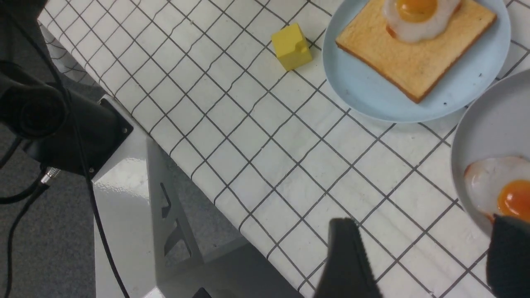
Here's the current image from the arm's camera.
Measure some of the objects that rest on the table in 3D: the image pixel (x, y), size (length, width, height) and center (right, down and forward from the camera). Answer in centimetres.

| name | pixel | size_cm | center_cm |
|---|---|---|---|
| yellow cube | [290, 44] | [3.8, 3.7, 3.4] | [3.4, -11.8, 45.2] |

